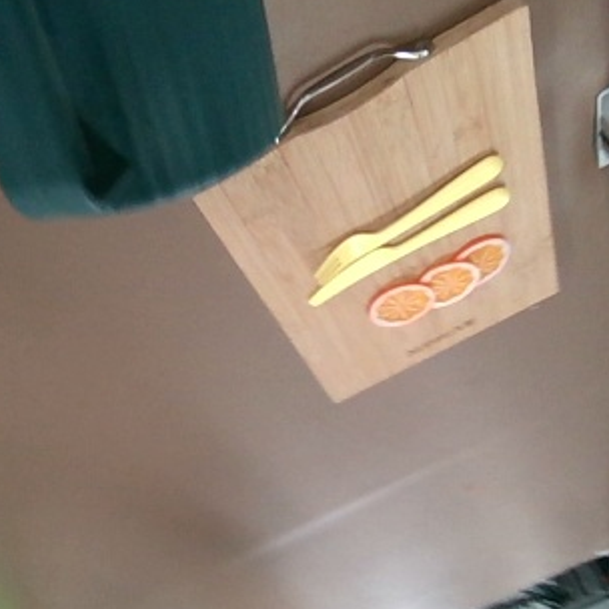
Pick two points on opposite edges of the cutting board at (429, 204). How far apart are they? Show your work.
Real size ≈ 23.7 cm
Edge pixels: (267, 303), (539, 138)
Size in the image = sqrt((539 - 267)^2 + (303 - 138)^2) = 318 px
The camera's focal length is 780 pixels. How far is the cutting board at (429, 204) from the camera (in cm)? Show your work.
Distance = focal length * real size / size in the image = 780 * 23.7 / 318 = 58.1 cm
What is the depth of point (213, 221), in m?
0.54
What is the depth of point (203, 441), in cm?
79.4
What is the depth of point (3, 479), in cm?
74.2
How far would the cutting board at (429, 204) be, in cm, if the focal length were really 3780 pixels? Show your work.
Distance = focal length * real size / size in the image = 3780 * 23.7 / 318 = 281.7 cm
